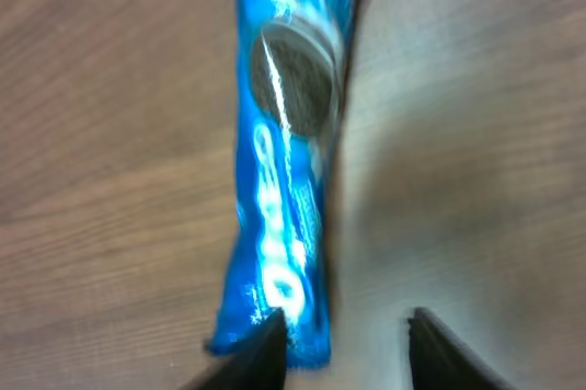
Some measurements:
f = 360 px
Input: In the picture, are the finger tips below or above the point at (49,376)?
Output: above
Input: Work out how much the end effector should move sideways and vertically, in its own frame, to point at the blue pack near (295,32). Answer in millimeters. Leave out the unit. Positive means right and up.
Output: [-21, 72]
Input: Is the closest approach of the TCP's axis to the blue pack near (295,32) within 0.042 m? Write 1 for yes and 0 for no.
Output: 0
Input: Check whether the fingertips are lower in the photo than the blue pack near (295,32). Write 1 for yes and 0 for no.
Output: 1
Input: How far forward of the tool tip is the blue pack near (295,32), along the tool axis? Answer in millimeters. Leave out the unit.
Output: 83
